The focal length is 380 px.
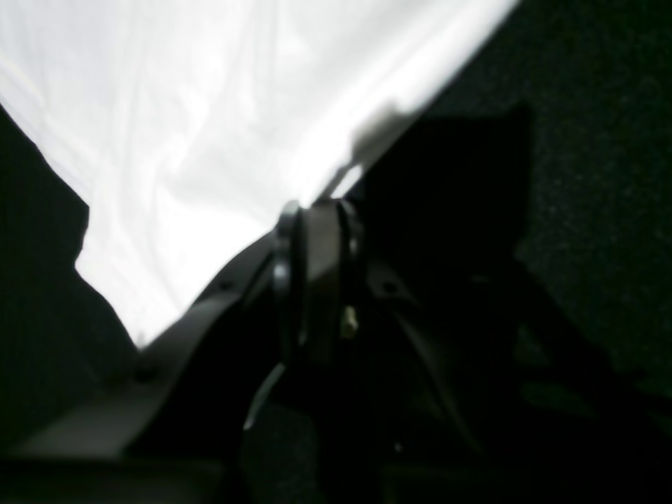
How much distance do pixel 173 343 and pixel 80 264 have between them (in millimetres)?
152

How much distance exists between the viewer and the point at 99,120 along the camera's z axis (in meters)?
0.15

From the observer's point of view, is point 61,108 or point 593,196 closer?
point 593,196

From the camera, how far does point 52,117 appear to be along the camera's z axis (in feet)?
0.54

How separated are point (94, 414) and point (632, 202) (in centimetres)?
11.1

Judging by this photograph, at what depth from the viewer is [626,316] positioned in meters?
0.09

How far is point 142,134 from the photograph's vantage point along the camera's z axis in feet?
0.47

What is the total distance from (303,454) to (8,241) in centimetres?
21.8

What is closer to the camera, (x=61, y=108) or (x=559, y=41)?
(x=559, y=41)

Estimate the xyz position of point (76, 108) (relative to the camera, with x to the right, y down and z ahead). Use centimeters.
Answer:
(-11.1, -6.2, 15.7)

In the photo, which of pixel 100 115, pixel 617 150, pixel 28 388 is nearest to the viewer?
pixel 617 150

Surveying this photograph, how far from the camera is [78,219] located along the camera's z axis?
174 mm

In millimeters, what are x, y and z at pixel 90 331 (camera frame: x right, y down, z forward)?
(-131, 42, 195)

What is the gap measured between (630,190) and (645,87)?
0.02 metres

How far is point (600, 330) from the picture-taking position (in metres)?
0.10

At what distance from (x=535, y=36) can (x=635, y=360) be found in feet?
0.26

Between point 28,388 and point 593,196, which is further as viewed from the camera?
point 28,388

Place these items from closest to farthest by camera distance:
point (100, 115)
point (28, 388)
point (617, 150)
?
point (617, 150), point (100, 115), point (28, 388)

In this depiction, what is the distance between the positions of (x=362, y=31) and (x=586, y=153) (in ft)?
0.20

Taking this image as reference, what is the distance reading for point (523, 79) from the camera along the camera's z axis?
0.296 ft

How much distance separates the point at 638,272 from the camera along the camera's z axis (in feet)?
0.29

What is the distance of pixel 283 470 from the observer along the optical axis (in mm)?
147

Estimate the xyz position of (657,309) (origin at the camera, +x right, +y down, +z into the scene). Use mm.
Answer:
(72, 13, 89)
